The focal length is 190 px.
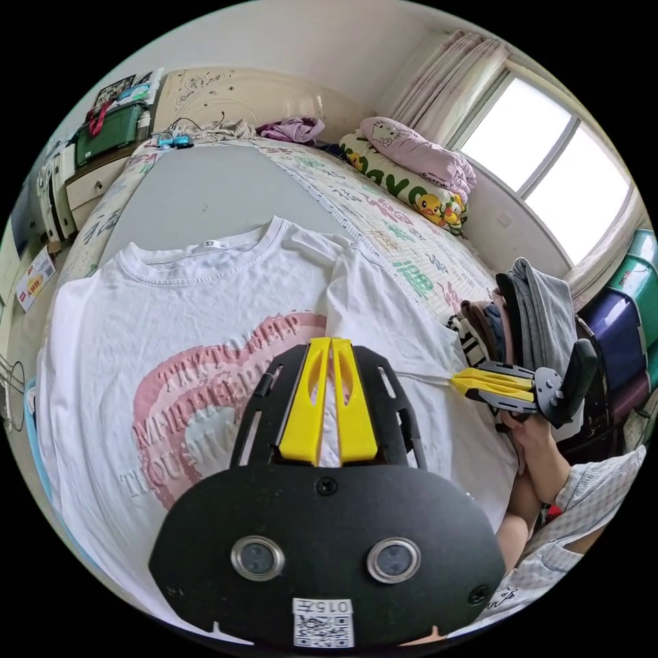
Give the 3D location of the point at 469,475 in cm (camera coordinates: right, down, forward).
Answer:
(19.2, 19.5, 18.1)

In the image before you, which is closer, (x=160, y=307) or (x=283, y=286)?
(x=160, y=307)

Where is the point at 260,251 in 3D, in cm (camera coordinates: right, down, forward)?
(-10.4, -12.1, 25.2)

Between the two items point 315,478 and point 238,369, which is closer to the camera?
point 315,478

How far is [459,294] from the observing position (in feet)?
1.589

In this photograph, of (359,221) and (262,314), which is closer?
(262,314)

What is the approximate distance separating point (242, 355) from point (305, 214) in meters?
0.345

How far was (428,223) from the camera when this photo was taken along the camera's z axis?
33.94 inches

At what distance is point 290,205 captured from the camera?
37.2cm

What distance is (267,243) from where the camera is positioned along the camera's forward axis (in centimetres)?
26.3

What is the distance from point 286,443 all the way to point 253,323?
15.9cm

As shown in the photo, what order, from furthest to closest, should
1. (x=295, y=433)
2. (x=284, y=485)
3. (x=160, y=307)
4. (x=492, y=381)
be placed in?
(x=492, y=381), (x=160, y=307), (x=295, y=433), (x=284, y=485)

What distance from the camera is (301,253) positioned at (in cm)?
28.0

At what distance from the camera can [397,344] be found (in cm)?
24.8

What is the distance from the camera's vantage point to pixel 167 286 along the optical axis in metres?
0.174

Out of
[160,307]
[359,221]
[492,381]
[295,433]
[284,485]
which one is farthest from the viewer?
[359,221]

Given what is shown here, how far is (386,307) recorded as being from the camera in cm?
26.4

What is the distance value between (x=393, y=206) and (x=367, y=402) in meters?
0.945

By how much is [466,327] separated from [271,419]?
43.0 centimetres

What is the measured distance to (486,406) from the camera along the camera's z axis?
0.880ft

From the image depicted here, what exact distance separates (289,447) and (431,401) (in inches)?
8.70

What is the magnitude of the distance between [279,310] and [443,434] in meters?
0.255

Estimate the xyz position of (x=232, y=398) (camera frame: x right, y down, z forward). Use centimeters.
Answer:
(-8.8, 5.6, 15.0)
